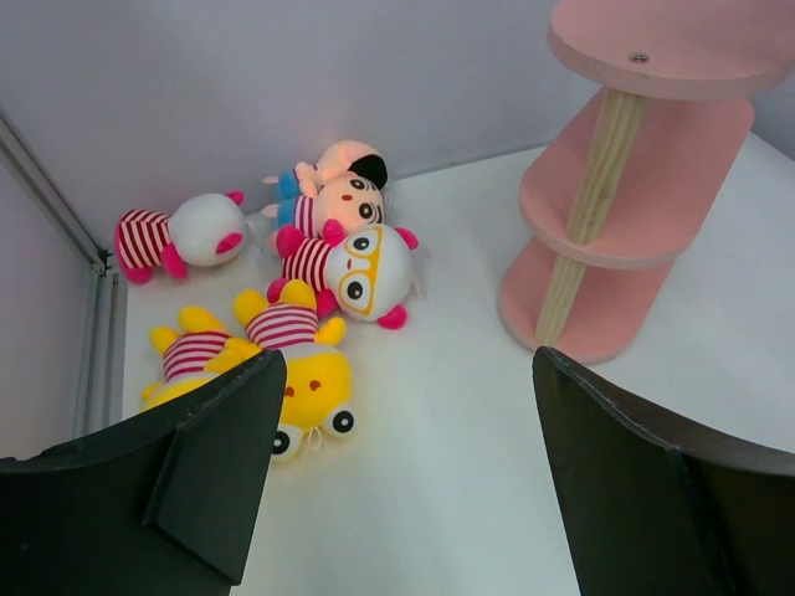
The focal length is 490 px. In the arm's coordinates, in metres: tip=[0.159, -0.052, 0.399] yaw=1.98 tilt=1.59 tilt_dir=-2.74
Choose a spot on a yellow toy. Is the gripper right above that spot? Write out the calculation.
Yellow toy: pixel (286, 325)
Spot straight below the gripper: below the picture
Gap right in the picture ≈ -0.154 m
Gap up in the picture ≈ 0.258 m
Picture right, in the arm's axes = (cos(yaw), sin(yaw)) = (cos(1.98), sin(1.98)) = (-0.398, 0.917)
Picture up, in the arm's axes = (-sin(yaw), cos(yaw)) = (-0.917, -0.398)
Move = gap right * picture right + gap up * picture up = -0.154 * (-0.398, 0.917) + 0.258 * (-0.917, -0.398) = (-0.175, -0.244) m
New position = tip + move = (0.159, -0.052) + (-0.175, -0.244) = (-0.016, -0.296) m
Distance to move = sqrt((-0.175)^2 + (-0.244)^2) = 0.300 m
Lined up (within 0.02 m)? 0.300 >= 0.02, so no
